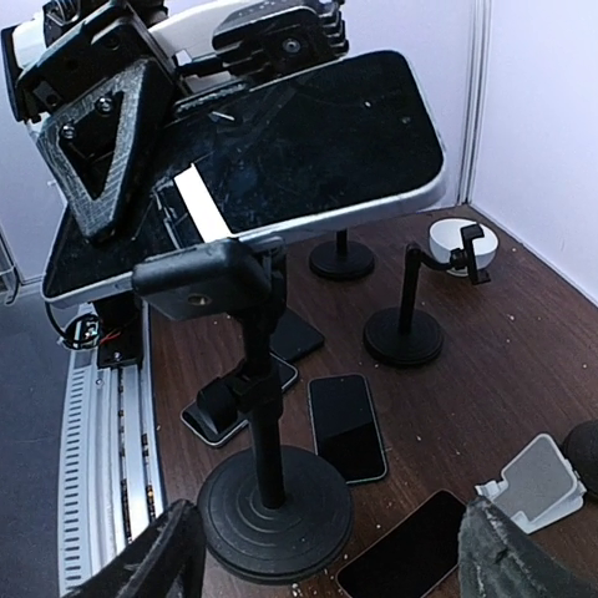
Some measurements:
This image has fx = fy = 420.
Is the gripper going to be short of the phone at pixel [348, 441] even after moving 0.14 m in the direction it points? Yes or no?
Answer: Yes.
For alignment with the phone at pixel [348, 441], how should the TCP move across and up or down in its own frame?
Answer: Right by 0.026 m; down by 0.238 m.
